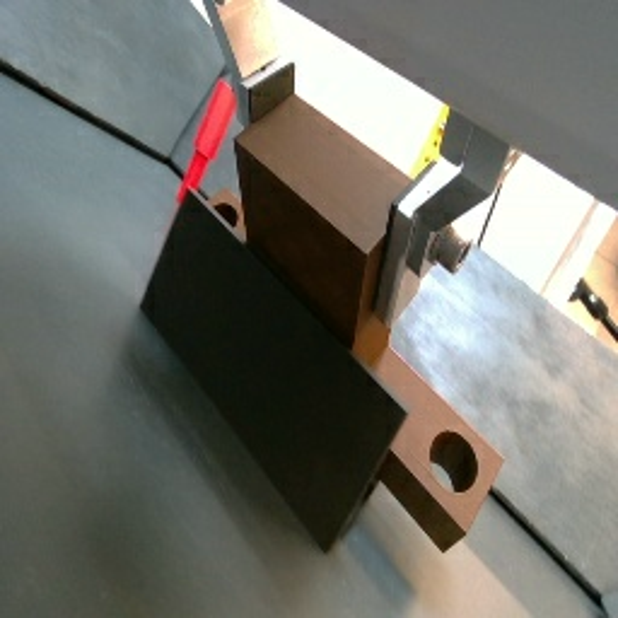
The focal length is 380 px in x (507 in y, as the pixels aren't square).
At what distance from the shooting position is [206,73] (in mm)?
572

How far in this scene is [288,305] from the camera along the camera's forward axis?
5.70 inches

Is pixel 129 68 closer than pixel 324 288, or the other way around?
pixel 324 288

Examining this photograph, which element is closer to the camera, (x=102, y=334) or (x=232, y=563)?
(x=232, y=563)

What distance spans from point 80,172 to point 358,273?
0.775 ft

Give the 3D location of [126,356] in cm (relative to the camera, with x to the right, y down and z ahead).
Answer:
(-6.7, 1.3, 14.5)

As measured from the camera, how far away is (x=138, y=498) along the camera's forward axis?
0.334 ft

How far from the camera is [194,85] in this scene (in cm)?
54.3

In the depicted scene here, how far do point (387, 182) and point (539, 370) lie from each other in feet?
1.091

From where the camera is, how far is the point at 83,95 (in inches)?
15.08

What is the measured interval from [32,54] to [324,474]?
1.286 ft

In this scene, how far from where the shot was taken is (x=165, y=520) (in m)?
0.102

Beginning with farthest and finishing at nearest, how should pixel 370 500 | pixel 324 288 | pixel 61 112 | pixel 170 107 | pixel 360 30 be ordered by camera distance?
pixel 170 107, pixel 61 112, pixel 370 500, pixel 324 288, pixel 360 30

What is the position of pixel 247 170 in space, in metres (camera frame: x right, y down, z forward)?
(-0.020, -0.038, 0.136)

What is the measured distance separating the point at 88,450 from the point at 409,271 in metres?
0.101

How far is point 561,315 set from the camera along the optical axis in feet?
1.337

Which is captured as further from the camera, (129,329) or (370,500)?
(370,500)

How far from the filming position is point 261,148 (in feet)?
0.423

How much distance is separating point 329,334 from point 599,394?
362 mm

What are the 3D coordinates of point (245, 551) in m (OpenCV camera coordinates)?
(-0.017, 0.053, 0.111)

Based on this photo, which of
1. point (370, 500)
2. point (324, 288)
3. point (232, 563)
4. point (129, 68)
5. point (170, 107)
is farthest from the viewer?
point (170, 107)

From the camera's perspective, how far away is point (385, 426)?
0.127m

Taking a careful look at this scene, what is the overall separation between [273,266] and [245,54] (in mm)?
58
